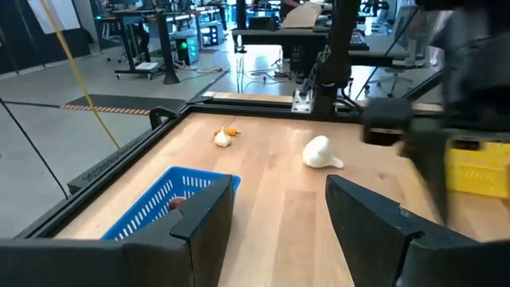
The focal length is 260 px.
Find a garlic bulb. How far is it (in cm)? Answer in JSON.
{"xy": [319, 158], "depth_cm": 45.9}
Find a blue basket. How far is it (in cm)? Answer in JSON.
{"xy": [183, 182], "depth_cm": 39.2}
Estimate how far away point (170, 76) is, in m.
3.768
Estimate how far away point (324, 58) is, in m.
0.575
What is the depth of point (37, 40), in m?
4.342
